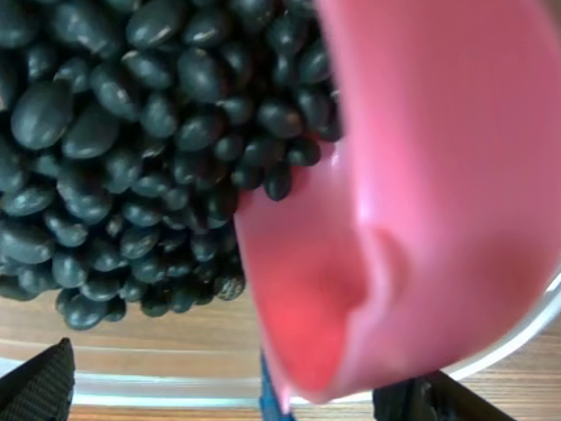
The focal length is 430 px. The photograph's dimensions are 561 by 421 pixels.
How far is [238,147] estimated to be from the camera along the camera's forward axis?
8.9 centimetres

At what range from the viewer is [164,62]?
71 millimetres

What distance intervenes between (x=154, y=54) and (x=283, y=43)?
0.078 ft

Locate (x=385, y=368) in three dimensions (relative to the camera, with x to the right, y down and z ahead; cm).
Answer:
(1.8, 2.8, 7.7)

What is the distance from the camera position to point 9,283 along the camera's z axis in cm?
9.4

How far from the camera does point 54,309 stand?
18.0 centimetres

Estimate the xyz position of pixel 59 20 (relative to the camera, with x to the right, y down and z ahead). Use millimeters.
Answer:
(-36, -31, 64)

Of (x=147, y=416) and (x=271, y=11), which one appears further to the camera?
(x=147, y=416)

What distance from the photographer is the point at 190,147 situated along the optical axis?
0.083 m

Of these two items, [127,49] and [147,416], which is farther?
[147,416]

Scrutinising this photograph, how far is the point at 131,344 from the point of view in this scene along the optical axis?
0.203 meters

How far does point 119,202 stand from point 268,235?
0.113 ft

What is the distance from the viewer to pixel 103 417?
23.9cm

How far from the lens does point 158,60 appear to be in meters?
0.071

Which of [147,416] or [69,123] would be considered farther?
[147,416]

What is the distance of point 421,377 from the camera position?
0.081 metres

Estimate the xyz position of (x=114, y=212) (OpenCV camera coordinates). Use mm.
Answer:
(-37, 0, 91)

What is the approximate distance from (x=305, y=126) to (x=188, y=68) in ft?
0.093

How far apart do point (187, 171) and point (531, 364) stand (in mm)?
261

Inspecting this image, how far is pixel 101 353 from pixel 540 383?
0.263 metres

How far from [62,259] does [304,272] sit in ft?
0.173
